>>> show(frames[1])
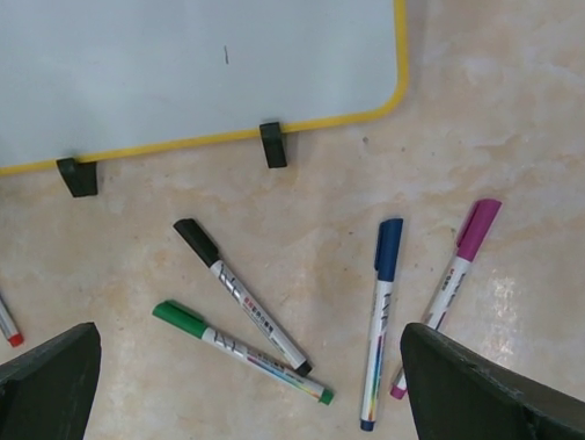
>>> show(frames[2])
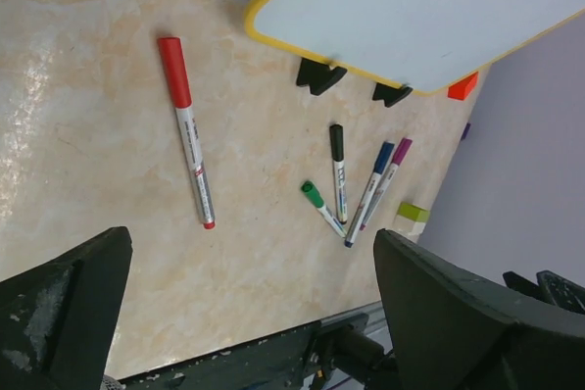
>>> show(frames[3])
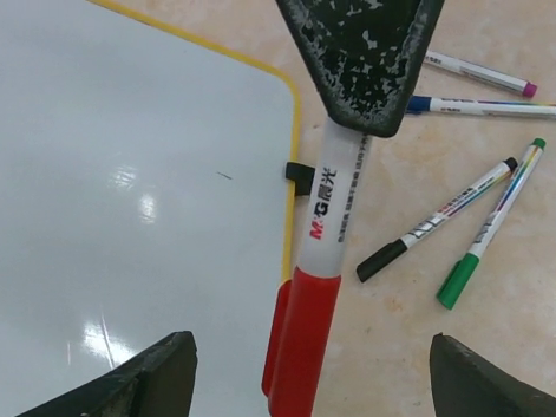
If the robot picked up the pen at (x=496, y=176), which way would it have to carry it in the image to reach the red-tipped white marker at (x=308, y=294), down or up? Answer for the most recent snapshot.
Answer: Down.
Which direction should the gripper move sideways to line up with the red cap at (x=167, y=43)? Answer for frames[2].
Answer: Left.
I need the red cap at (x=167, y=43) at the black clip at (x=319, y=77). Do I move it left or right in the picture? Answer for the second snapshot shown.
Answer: Right.
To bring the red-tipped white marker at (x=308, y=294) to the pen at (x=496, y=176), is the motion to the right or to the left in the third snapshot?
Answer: Right.
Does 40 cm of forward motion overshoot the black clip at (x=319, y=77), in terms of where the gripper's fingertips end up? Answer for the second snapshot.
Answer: Yes.
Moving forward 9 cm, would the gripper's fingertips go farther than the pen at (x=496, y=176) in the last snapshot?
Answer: No.
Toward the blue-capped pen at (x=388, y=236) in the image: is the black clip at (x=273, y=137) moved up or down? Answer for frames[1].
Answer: Down.
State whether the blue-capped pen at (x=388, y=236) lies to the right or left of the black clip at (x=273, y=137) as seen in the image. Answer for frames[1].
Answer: Right.
